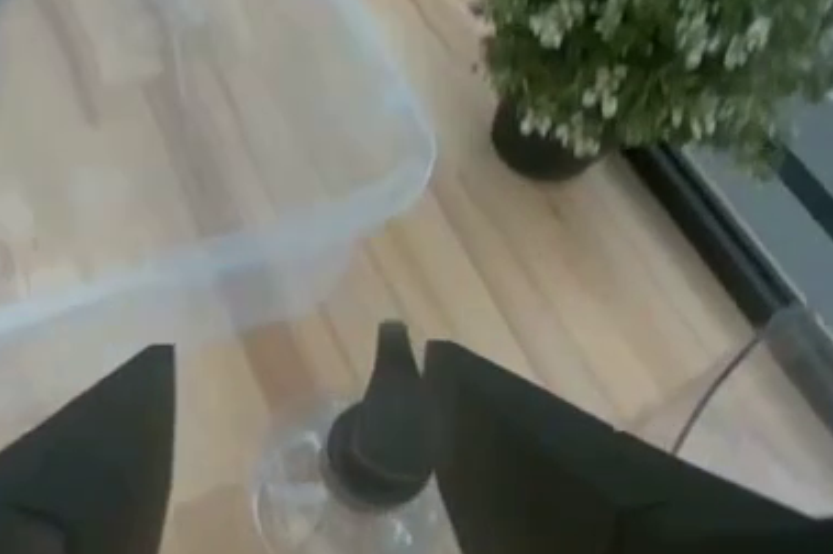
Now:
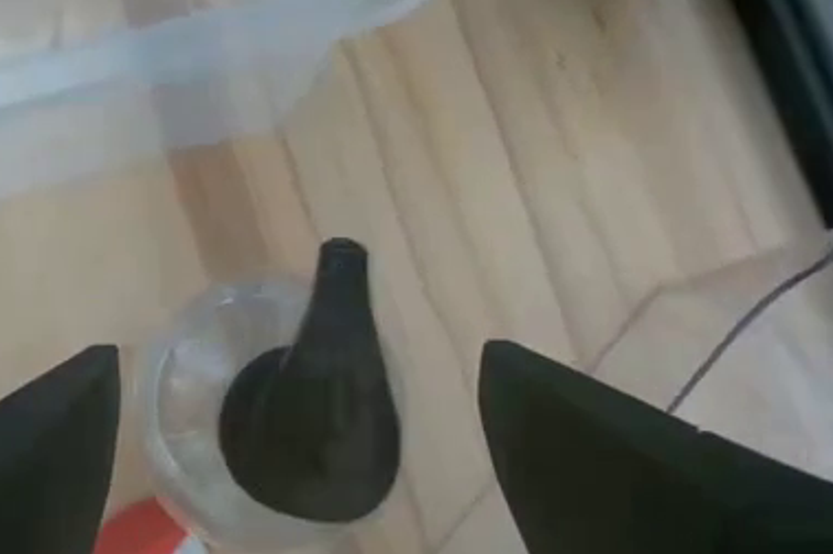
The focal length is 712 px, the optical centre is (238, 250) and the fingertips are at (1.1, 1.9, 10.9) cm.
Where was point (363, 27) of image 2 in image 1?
[375, 223]
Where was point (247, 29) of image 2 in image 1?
[288, 233]
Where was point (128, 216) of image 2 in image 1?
[210, 383]
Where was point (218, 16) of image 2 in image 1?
[266, 226]
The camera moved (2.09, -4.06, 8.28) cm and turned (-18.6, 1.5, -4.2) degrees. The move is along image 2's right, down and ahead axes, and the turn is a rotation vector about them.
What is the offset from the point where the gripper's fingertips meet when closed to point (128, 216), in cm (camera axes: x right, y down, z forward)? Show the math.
Match in image 1: (210, 383)
Lens distortion: small
With the camera's turn undone = (210, 383) rotated by (18.6, -1.5, 4.2) degrees = (190, 147)
Shift in y = 147 - 216 = -69 px
Pixels from centre = 147 - 250 = -103 px
Depth = (focal length * move down - pixels from centre * move ahead) / shift = (712 * (-4.06) - (-103) * 8.28) / (-69) = (-2890.72 - (-852.84)) / (-69) = -2037.88 / (-69) = 29.5 cm
Right of the camera = (x - centre x) * depth / focal length = (128 - 238) * 29.5 / 712 = -4.6 cm
Down from the camera = (y - centre y) * depth / focal length = (216 - 250) * 29.5 / 712 = -1.4 cm
From the fingertips = (right, down, depth) - fingertips = (-4.6, -1.4, 29.5) - (1.1, 1.9, 10.9) = (-5.7, -3.3, 18.6) cm
Would the fingertips close on that exact spot? no
